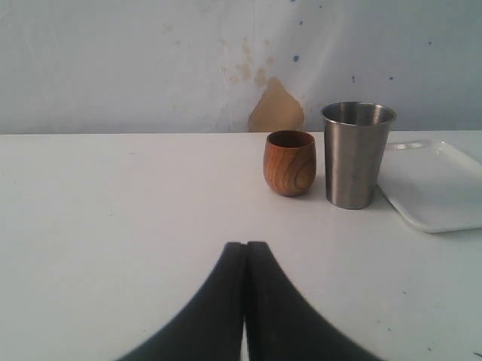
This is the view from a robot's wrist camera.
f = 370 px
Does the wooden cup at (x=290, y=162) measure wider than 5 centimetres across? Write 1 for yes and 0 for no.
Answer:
1
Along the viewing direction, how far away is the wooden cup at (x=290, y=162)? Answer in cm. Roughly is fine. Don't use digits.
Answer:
Forty-seven centimetres.
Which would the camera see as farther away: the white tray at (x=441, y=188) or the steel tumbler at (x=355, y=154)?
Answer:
The white tray.
